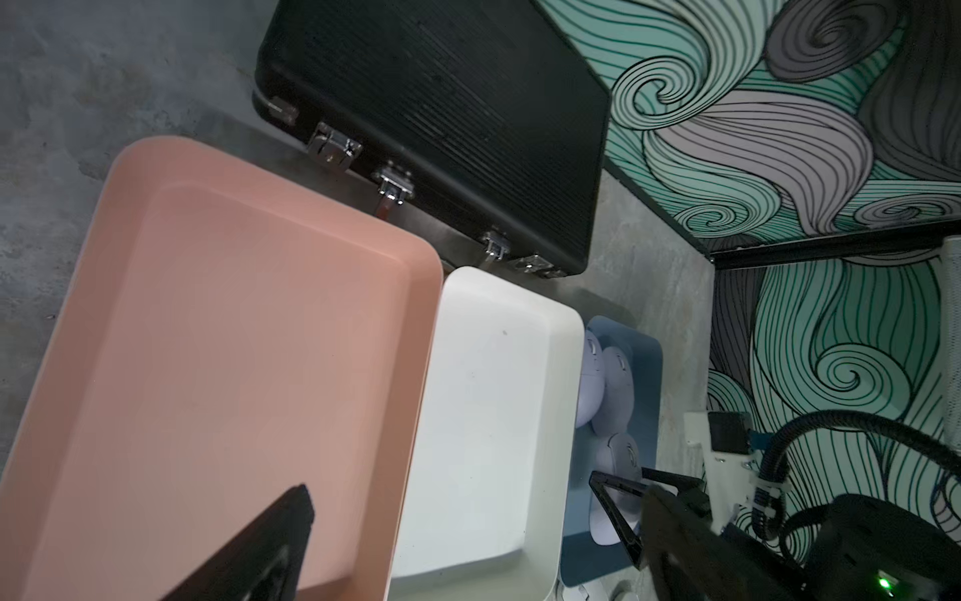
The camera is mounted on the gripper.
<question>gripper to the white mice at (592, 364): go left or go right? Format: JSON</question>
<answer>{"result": "right"}</answer>
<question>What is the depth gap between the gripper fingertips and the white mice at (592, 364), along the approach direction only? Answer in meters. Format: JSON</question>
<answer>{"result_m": 0.256}</answer>
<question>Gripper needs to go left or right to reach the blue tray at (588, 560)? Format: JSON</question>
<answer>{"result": "right"}</answer>
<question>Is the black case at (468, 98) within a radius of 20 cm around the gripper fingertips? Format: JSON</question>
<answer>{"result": false}</answer>
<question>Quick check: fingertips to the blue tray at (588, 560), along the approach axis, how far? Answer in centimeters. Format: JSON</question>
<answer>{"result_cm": 16.0}</answer>
